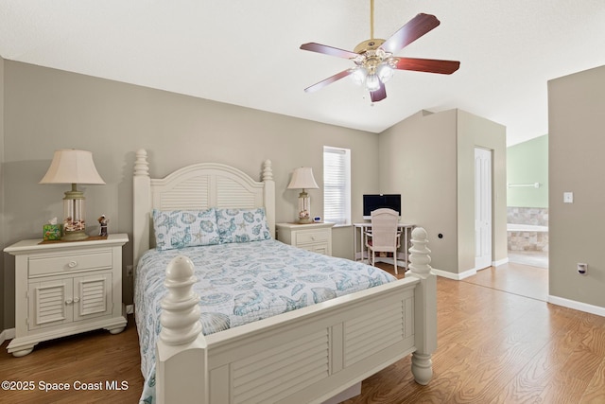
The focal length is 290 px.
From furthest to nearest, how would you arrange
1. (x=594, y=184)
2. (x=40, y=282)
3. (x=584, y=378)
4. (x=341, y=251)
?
(x=341, y=251) > (x=594, y=184) > (x=40, y=282) > (x=584, y=378)

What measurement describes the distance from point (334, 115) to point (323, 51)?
244 centimetres

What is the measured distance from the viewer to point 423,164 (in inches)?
176

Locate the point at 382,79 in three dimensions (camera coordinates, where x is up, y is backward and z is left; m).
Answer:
(0.84, -1.98, -0.55)

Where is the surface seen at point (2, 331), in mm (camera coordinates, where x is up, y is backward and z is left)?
(-1063, -2367, 2463)

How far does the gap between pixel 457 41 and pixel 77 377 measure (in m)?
4.06

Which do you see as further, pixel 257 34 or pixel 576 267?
pixel 576 267

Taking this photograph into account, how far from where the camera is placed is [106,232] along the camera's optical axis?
105 inches

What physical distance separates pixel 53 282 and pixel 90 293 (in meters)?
0.26

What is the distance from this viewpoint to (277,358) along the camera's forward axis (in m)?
1.26

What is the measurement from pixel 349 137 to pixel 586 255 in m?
3.24

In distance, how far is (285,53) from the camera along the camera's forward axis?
8.95 feet

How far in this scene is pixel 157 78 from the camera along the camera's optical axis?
9.51 ft

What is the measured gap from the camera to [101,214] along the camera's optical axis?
278 cm

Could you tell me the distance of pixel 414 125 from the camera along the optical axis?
457cm

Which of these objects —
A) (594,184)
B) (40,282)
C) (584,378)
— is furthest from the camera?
(594,184)

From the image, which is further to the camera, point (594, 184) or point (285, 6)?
point (594, 184)

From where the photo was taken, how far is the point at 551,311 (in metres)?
2.92

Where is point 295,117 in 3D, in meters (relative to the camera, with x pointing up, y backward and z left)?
(1.21, -4.14, 0.10)

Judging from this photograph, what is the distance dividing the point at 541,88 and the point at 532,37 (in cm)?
144

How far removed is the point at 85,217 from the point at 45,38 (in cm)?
149

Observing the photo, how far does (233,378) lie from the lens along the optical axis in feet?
3.74

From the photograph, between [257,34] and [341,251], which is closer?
[257,34]
